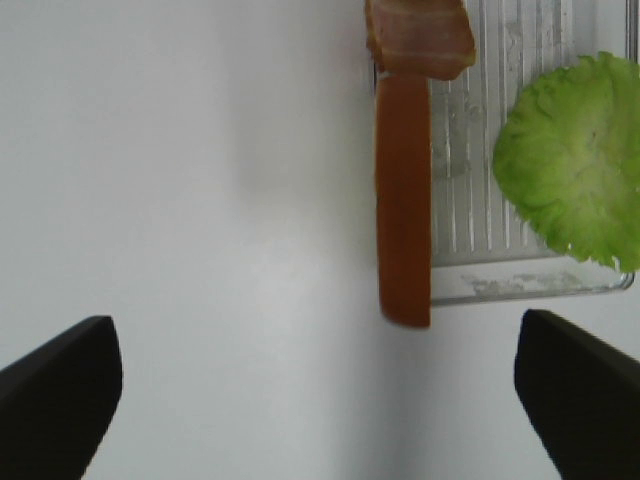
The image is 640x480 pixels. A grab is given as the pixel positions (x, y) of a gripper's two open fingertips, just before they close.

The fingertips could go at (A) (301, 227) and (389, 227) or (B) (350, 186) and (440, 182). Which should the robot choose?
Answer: B

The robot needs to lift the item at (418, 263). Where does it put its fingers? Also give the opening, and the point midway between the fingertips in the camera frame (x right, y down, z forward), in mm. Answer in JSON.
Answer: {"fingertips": [[351, 211], [441, 206]], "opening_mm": 46, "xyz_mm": [40, -5, 254]}

